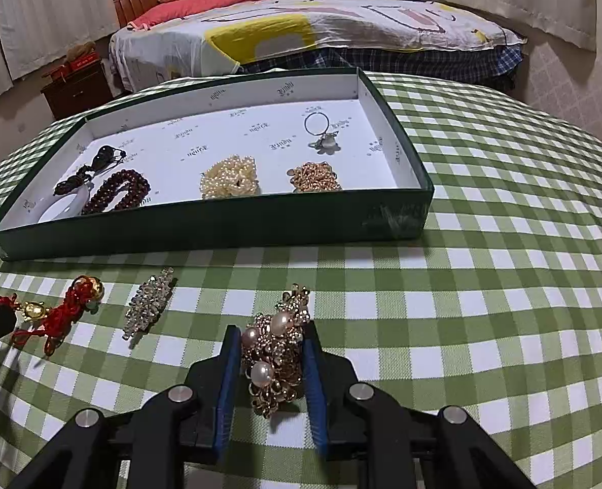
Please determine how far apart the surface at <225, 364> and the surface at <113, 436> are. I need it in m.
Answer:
Roughly 0.040 meters.
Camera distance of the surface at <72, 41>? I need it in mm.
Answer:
Roughly 1423 millimeters.
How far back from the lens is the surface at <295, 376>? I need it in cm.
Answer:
Roughly 10.3 centimeters.
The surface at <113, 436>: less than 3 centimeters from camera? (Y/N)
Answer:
N.
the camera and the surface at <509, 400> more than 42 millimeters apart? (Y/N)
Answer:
Y.
